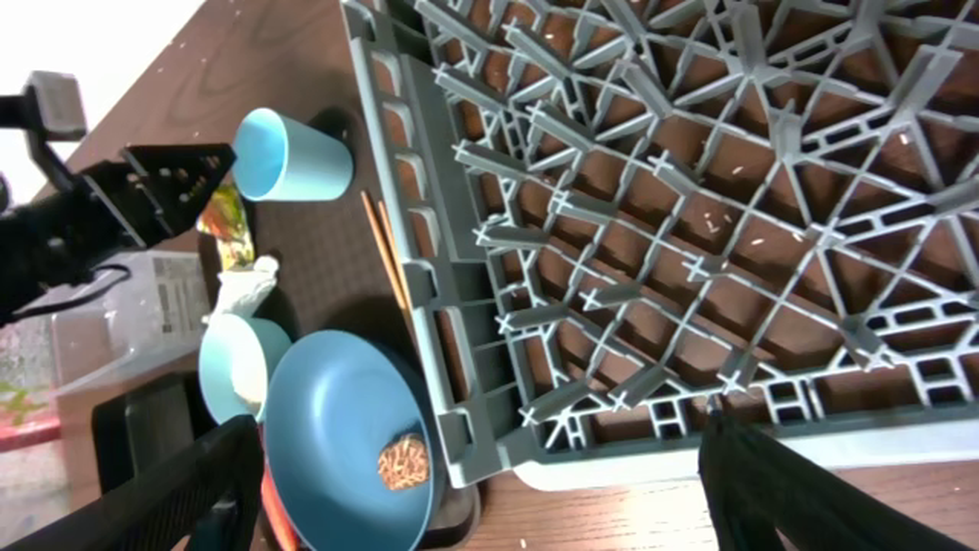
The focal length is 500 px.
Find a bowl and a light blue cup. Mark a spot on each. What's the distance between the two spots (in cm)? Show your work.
Bowl: pixel (344, 406), depth ≈ 47.2 cm
Light blue cup: pixel (294, 166), depth ≈ 40.1 cm
Offset in the image plane ≈ 21.4 cm
Depth offset = 47.2 − 40.1 = 7.1 cm
Total distance = √(offset in the image plane² + depth offset²) = √(21.4² + 7.1²) = 22.5 cm
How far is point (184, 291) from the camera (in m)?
0.571
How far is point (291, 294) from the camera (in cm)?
51.7
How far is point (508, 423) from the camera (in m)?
0.346
